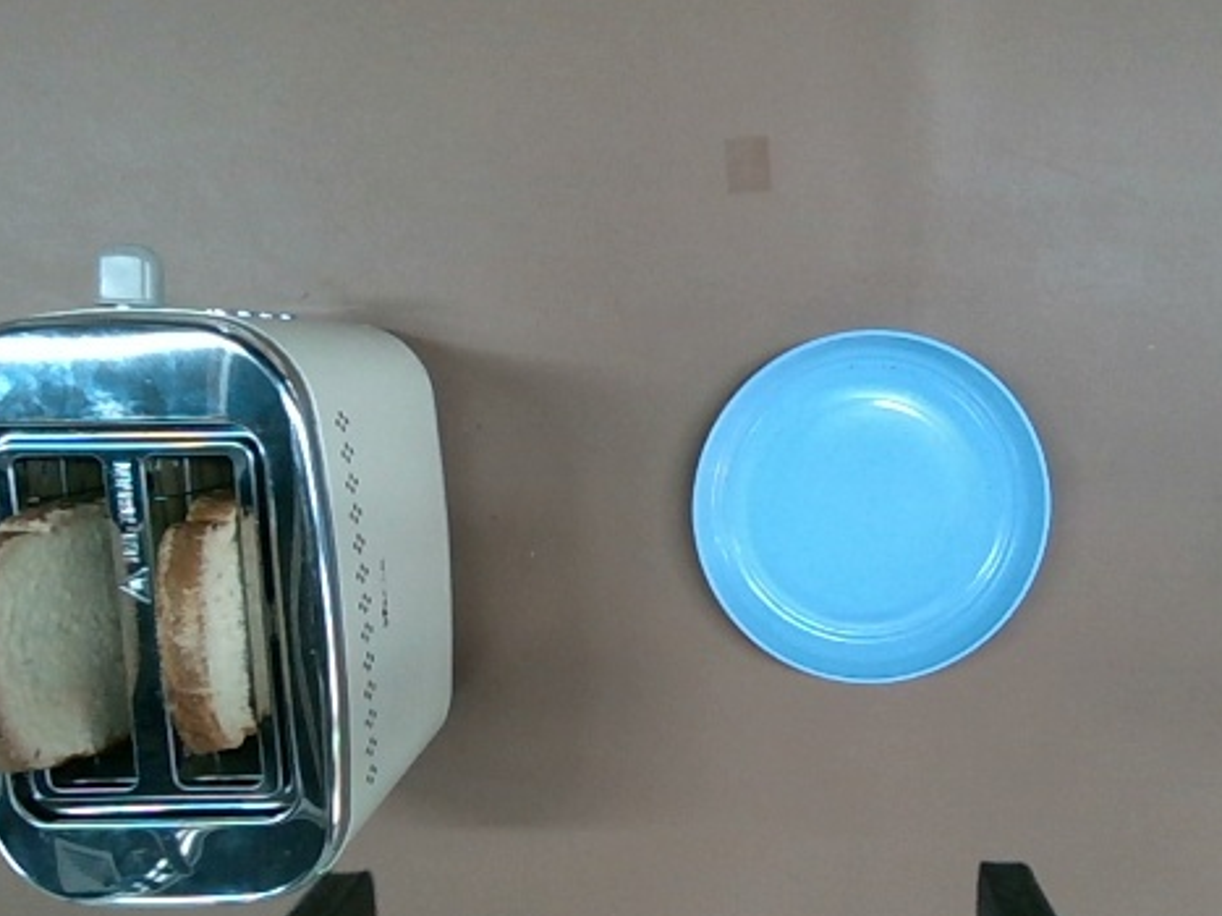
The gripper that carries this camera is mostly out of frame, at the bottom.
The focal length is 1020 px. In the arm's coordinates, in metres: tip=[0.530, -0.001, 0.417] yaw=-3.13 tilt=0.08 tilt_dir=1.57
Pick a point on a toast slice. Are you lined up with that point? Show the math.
Toast slice: at (35, 618)
Going straight down, the gripper lands at: (731, 495)
Error right in the image ≈ -0.265 m
Error up in the image ≈ -0.014 m
Image right, in the arm's axes = (cos(yaw), sin(yaw)) = (cos(-3.13), sin(-3.13)) = (-1.000, -0.012)
Image up, in the arm's axes = (-sin(yaw), cos(yaw)) = (0.012, -1.000)
Move = error right * image right + error up * image up = -0.265 * (-1.000, -0.012) + (-0.014) * (0.012, -1.000) = (0.265, 0.017) m
New position = tip + move = (0.530, -0.001) + (0.265, 0.017) = (0.795, 0.016) m
Distance to move = sqrt(0.265^2 + 0.017^2) = 0.266 m
Lined up (within 0.02 m)? 0.266 >= 0.02, so no
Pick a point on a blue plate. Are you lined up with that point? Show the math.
Blue plate: at (872, 482)
Going straight down, the gripper lands at: (731, 495)
Error right in the image ≈ 0.080 m
Error up in the image ≈ 0.004 m
Image right, in the arm's axes = (cos(yaw), sin(yaw)) = (cos(-3.13), sin(-3.13)) = (-1.000, -0.012)
Image up, in the arm's axes = (-sin(yaw), cos(yaw)) = (0.012, -1.000)
Move = error right * image right + error up * image up = 0.080 * (-1.000, -0.012) + 0.004 * (0.012, -1.000) = (-0.080, -0.005) m
New position = tip + move = (0.530, -0.001) + (-0.080, -0.005) = (0.450, -0.006) m
Distance to move = sqrt((-0.080)^2 + (-0.005)^2) = 0.080 m
Lined up (within 0.02 m)? 0.080 >= 0.02, so no
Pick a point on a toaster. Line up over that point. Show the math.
Toaster: at (139, 404)
Going straight down, the gripper lands at: (731, 495)
Error right in the image ≈ -0.226 m
Error up in the image ≈ 0.067 m
Image right, in the arm's axes = (cos(yaw), sin(yaw)) = (cos(-3.13), sin(-3.13)) = (-1.000, -0.012)
Image up, in the arm's axes = (-sin(yaw), cos(yaw)) = (0.012, -1.000)
Move = error right * image right + error up * image up = -0.226 * (-1.000, -0.012) + 0.067 * (0.012, -1.000) = (0.227, -0.064) m
New position = tip + move = (0.530, -0.001) + (0.227, -0.064) = (0.757, -0.065) m
Distance to move = sqrt(0.227^2 + (-0.064)^2) = 0.236 m
Lined up before moving (within 0.02 m)? 0.236 >= 0.02, so no
